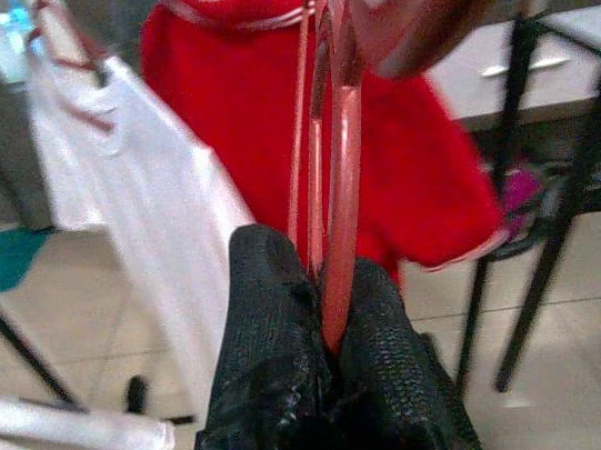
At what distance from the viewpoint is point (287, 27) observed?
1.237 feet

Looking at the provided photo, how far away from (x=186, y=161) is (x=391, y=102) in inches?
6.98

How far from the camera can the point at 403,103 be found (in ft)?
1.188

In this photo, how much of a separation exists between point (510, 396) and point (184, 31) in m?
0.901

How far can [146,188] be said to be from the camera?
1.525ft

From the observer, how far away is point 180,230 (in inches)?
17.95

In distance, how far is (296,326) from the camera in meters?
0.063

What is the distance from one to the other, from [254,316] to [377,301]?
0.019 metres

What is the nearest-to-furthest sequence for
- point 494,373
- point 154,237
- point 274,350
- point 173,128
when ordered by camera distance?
point 274,350, point 173,128, point 154,237, point 494,373

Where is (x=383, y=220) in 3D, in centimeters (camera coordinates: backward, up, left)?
(-42.0, 0.4, -7.7)

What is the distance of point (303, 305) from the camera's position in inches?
2.66

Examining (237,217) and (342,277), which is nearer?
(342,277)

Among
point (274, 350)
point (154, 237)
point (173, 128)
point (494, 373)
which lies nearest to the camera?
point (274, 350)

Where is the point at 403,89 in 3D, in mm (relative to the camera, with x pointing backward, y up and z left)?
(-357, 106, -81)

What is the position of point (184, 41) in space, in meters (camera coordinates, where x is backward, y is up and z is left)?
(-0.454, 0.187, 0.118)

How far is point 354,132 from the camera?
2.79 inches

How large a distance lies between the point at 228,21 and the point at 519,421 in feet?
2.916

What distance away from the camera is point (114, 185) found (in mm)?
519

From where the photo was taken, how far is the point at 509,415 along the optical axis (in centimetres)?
89.4

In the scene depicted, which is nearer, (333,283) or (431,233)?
(333,283)

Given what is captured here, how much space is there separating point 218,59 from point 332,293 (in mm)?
420
